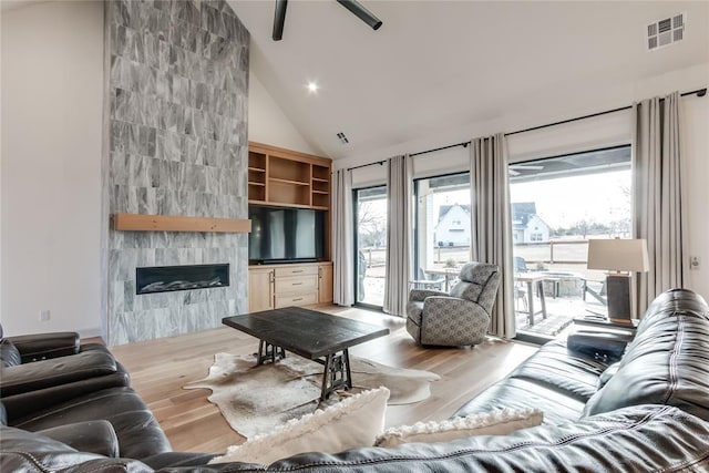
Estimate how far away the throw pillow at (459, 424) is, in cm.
67.6
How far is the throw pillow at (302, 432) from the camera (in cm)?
64.8
